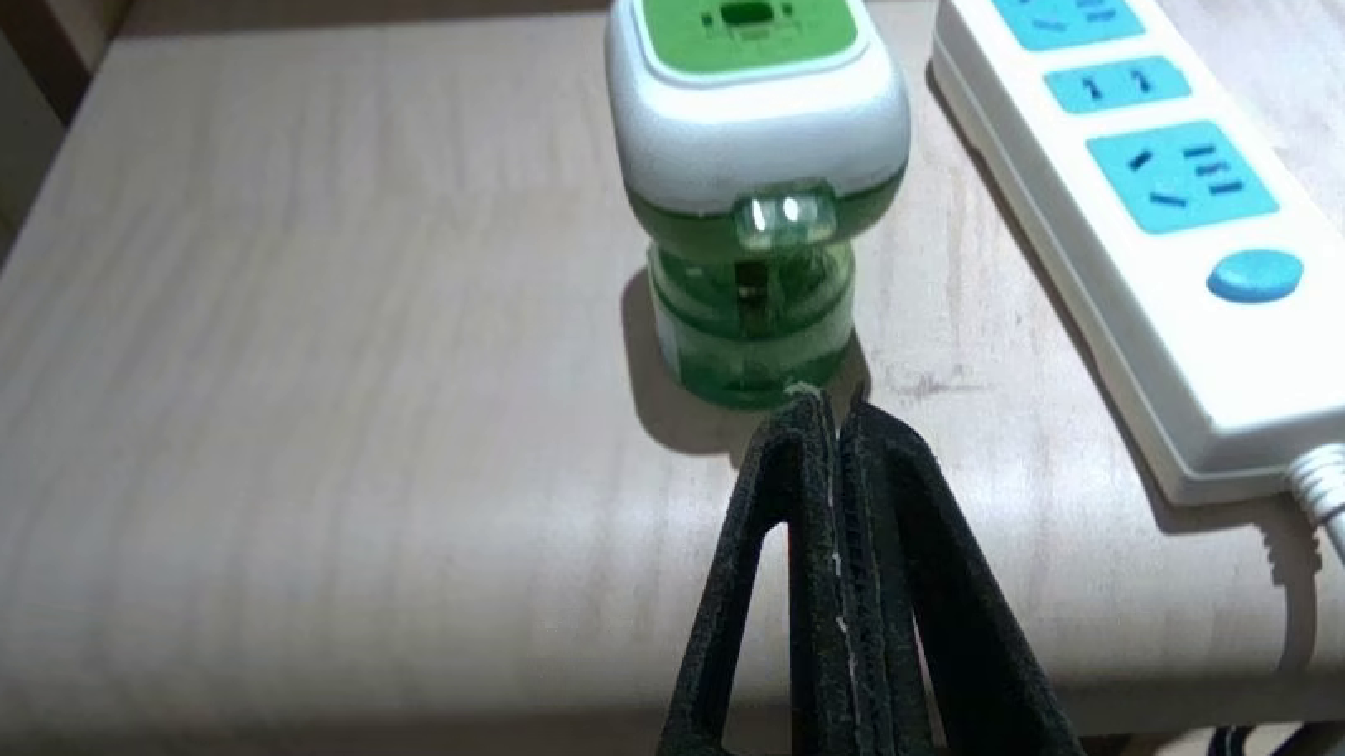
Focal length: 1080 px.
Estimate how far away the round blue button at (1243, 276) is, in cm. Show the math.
Physical size ≈ 1.9 cm
Edge pixels: (1210, 276), (1301, 276)
Size in the image = 1301 - 1210 = 91 px
Depth = focal length × physical size / size in the image = 1080 × 1.9 / 91 = 22.5 cm
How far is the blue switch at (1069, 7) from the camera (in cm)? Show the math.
Physical size ≈ 3.1 cm
Edge pixels: (1003, 16), (1123, 0)
Size in the image = √((1123 - 1003)² + (16 - 0)²) = 121 px
Depth = focal length × physical size / size in the image = 1080 × 3.1 / 121 = 27.7 cm
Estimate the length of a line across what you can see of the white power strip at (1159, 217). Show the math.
Physical size ≈ 5.7 cm
Edge pixels: (1060, 296), (1262, 137)
Size in the image = √((1262 - 1060)² + (296 - 137)²) = 257 px
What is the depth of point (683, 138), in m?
0.176
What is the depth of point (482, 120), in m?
0.299
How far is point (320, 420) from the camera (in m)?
0.243
